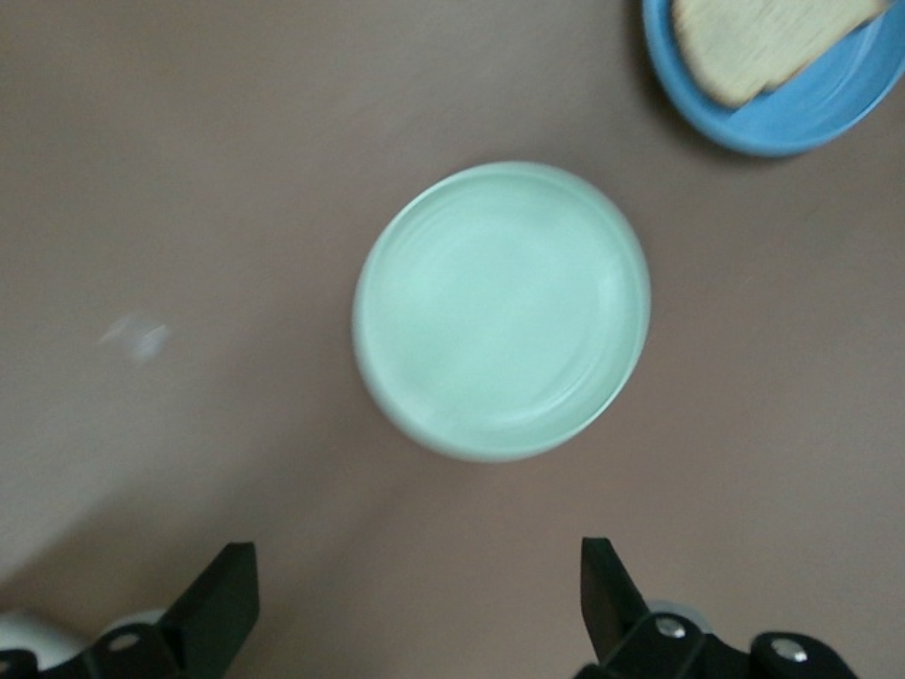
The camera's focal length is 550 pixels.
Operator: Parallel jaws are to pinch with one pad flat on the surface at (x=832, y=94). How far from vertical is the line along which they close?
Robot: about 21°
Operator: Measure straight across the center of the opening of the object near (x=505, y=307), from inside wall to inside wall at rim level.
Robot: about 0.191 m
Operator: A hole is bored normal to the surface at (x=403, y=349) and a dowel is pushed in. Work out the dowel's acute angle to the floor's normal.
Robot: about 11°
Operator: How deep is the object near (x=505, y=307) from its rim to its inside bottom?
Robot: about 0.012 m
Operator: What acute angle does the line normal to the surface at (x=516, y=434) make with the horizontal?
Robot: about 67°
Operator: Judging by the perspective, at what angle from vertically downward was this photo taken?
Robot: about 15°
